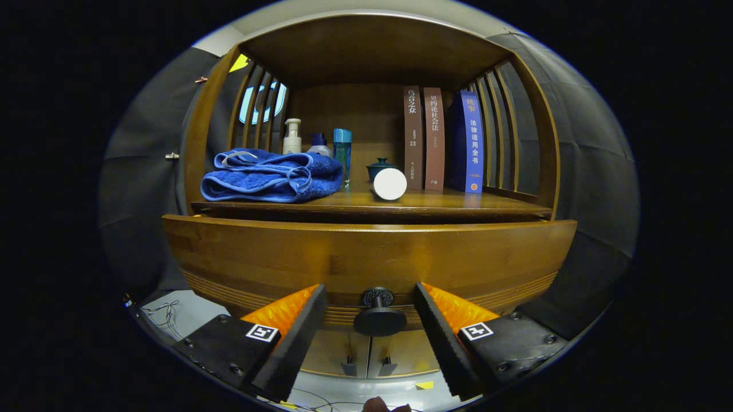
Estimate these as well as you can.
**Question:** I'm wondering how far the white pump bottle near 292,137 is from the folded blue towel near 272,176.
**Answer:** ~25.6 cm

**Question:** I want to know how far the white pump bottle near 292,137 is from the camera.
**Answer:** ~37.6 cm

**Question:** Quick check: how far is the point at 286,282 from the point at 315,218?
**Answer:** ~7.8 cm

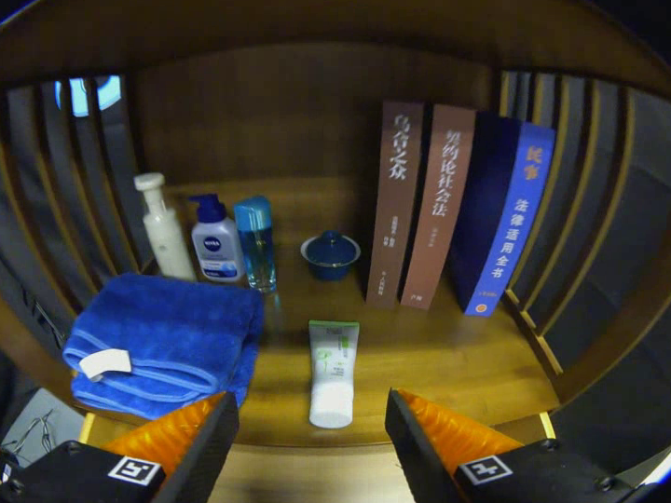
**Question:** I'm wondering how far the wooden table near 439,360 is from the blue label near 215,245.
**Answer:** ~31.9 cm

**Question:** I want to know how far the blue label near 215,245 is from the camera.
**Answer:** ~37.9 cm

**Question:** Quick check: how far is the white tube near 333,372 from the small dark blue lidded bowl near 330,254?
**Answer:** ~18.0 cm

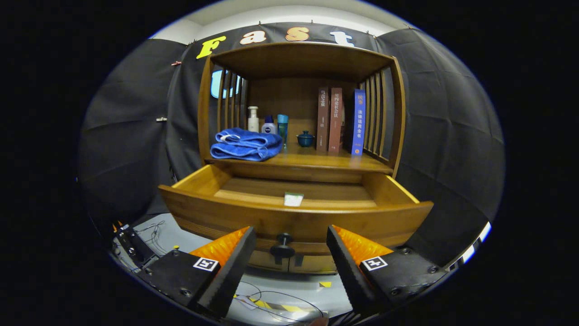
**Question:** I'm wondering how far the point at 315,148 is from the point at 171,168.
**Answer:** ~130.8 cm

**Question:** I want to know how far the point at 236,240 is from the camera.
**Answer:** ~10.6 cm

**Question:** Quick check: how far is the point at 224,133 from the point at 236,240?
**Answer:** ~38.2 cm

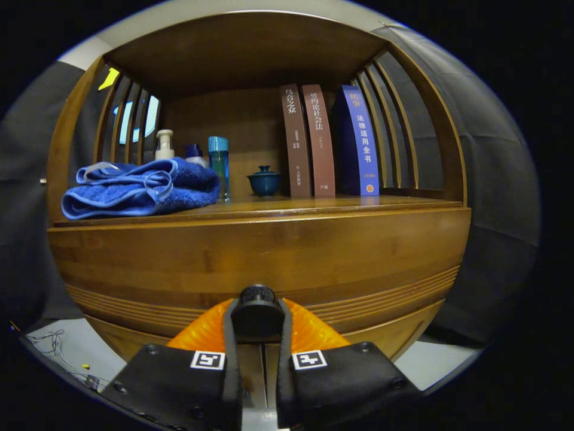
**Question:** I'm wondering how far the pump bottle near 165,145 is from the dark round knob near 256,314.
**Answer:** ~41.0 cm

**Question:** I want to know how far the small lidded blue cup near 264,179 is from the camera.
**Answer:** ~38.5 cm

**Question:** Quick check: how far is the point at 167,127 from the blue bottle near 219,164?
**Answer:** ~28.8 cm

